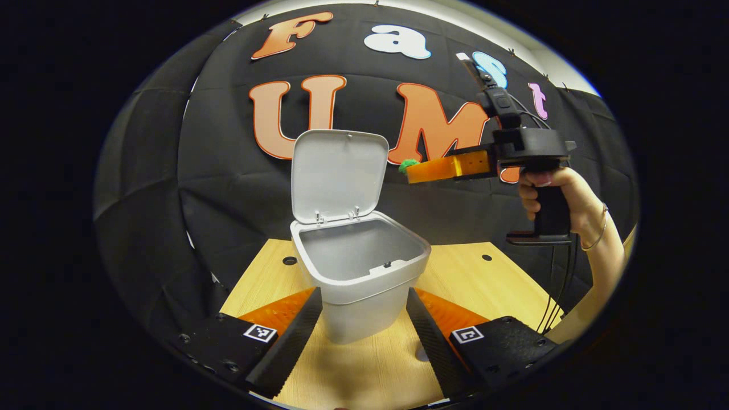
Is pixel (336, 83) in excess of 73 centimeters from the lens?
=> No
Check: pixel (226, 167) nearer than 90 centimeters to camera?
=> Yes
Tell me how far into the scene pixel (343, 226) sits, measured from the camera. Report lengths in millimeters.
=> That's 424 millimeters.
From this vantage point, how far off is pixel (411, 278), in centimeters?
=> I'd say 29.6 centimeters.
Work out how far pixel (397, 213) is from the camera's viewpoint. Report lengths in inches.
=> Looks like 27.5 inches.
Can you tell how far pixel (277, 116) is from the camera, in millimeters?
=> It's roughly 448 millimeters from the lens.
